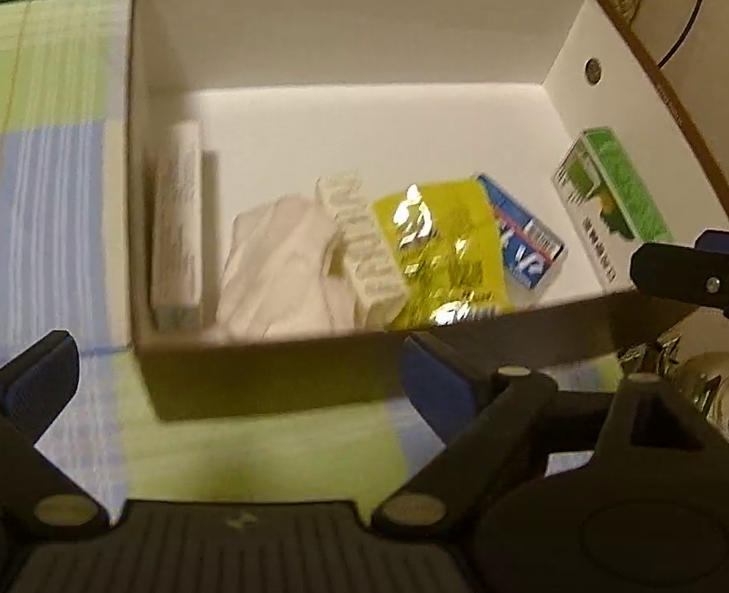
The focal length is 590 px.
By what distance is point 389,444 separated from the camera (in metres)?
0.328

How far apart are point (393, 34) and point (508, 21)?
3.68 inches

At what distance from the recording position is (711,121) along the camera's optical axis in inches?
29.21

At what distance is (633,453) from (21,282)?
0.341 meters

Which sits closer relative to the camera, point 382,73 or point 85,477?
point 85,477

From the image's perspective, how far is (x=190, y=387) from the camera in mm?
251

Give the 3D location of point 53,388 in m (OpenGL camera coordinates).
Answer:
(-0.066, -0.022, -0.116)

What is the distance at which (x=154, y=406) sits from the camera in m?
0.271

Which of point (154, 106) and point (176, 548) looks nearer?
point (176, 548)

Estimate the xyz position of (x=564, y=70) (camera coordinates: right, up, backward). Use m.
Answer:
(0.175, 0.180, -0.455)

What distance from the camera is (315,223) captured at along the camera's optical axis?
30.3 centimetres

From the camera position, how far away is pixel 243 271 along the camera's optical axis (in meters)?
0.314

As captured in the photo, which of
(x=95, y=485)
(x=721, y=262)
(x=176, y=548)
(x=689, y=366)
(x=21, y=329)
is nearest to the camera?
(x=176, y=548)

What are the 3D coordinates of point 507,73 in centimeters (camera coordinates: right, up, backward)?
(12.6, 18.0, -46.6)

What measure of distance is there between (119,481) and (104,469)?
0.010 metres

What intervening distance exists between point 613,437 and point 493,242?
286 millimetres

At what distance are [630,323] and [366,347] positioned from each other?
177 millimetres

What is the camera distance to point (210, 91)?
0.406 meters

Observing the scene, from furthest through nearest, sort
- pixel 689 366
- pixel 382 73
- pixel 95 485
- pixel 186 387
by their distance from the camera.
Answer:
pixel 689 366 > pixel 382 73 > pixel 95 485 > pixel 186 387

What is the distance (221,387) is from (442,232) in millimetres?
167

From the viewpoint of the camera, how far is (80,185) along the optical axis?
0.352m

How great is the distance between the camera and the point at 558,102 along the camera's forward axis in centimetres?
47.2

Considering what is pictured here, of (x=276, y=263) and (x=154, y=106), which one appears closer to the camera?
(x=276, y=263)
